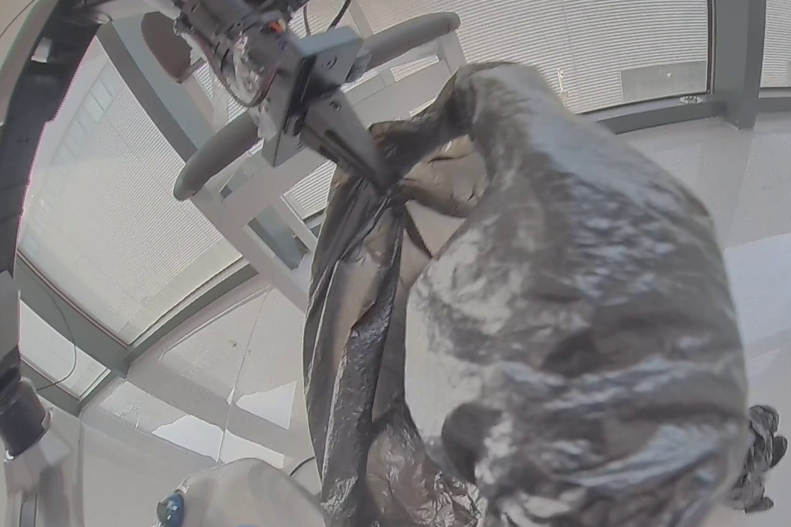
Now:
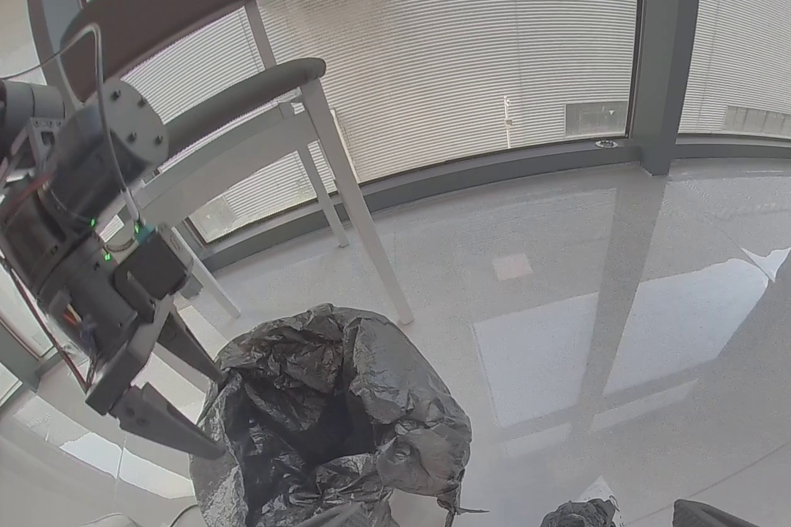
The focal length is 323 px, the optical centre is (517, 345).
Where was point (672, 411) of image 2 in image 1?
[789, 346]
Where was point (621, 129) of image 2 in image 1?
[700, 86]
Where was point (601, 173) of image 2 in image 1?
[686, 129]
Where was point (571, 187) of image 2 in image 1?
[660, 144]
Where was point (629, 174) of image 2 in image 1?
[714, 129]
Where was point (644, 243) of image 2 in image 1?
[741, 193]
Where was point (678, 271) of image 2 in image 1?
[777, 219]
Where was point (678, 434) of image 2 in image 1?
out of view
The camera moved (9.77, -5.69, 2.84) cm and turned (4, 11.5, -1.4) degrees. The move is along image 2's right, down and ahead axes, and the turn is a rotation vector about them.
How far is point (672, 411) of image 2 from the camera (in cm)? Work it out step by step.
Match in image 1: (789, 346)
Lens distortion: too large to triangulate
Depth by eye ≈ 45.8 cm
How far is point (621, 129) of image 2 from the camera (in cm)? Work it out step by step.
Match in image 1: (700, 86)
Lens distortion: too large to triangulate
Depth by eye ≈ 90.8 cm
